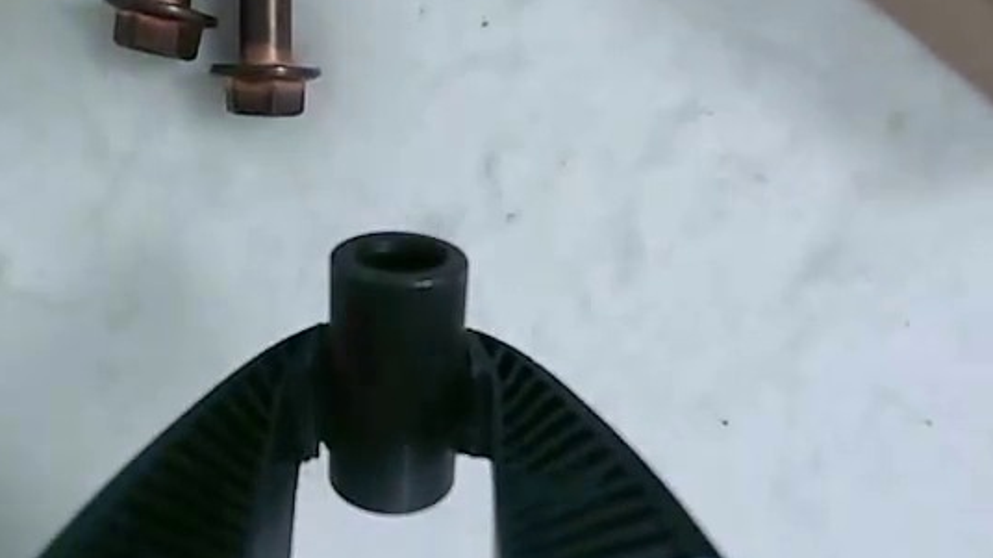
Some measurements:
I'm curious how wide the sleeve at <395, 291> is.
=> 22 millimetres.
Please, the length of the sleeve at <395, 291>?
=> 42 millimetres.
How far away from the viewer does the sleeve at <395, 291> sit?
=> 111 millimetres.
